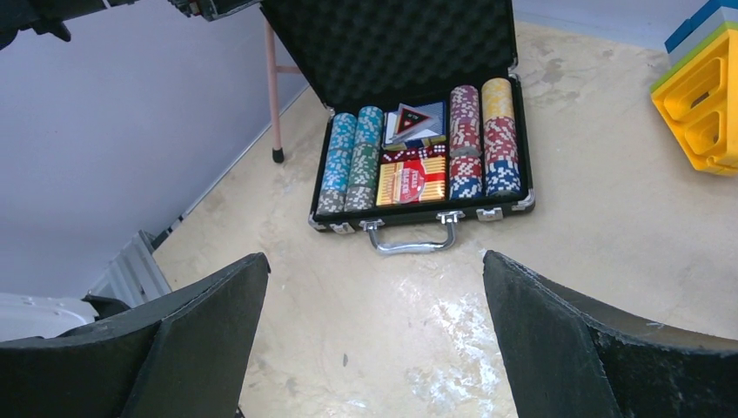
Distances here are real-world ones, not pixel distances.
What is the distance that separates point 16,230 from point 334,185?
52.3cm

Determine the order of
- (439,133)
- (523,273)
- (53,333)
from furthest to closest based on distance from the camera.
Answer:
(439,133) → (53,333) → (523,273)

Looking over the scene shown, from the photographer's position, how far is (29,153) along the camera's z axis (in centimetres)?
55.9

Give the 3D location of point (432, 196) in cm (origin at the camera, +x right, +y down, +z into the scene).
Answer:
(7.1, -2.2, 47.6)

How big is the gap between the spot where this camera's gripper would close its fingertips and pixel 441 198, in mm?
335

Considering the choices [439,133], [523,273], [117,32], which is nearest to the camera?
[523,273]

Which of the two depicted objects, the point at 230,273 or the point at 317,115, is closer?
the point at 230,273

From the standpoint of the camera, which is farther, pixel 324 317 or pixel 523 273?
pixel 324 317

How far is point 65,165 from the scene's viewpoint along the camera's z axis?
59.6 cm

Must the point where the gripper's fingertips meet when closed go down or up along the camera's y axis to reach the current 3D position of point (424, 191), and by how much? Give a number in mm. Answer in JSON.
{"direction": "up", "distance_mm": 56}

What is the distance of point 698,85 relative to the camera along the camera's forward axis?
0.400m

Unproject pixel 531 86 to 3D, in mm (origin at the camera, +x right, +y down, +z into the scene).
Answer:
(222, -182, 537)

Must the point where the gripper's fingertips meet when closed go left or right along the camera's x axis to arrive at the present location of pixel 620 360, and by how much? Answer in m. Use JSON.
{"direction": "right", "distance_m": 0.045}

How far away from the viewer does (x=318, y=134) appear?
66.6 centimetres

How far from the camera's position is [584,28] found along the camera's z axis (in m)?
0.549

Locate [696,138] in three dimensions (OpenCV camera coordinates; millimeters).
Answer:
(331, -79, 385)

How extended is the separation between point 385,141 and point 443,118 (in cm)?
8.8

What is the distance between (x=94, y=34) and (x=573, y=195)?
2.264 ft

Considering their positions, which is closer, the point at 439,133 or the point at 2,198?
the point at 439,133

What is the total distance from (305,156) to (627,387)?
0.625 meters

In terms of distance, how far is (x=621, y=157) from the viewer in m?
0.441

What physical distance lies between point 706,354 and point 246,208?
0.658m

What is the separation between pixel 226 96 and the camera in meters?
0.710

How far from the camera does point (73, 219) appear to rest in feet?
2.101

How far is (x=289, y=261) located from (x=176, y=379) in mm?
488

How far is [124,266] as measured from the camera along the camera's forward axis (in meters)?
0.700

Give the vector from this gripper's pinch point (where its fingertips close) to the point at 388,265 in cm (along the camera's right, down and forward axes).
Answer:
(1.8, 4.0, 34.5)
